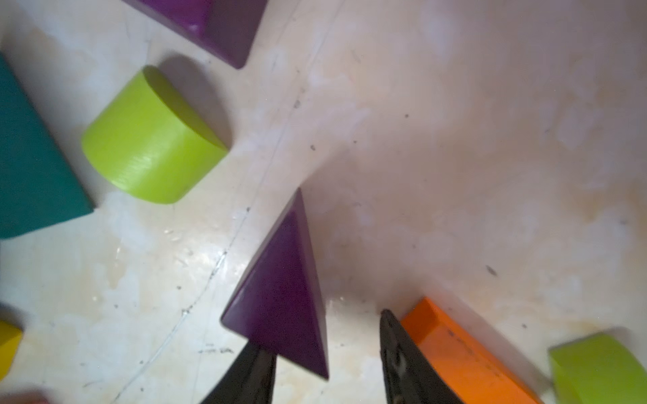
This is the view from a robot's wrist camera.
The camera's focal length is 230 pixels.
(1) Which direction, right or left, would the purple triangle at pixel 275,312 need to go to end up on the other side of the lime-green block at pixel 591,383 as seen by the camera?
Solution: right
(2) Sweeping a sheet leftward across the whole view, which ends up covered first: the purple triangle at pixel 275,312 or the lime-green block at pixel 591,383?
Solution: the lime-green block
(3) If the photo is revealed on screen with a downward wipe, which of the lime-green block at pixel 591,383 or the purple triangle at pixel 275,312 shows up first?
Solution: the purple triangle
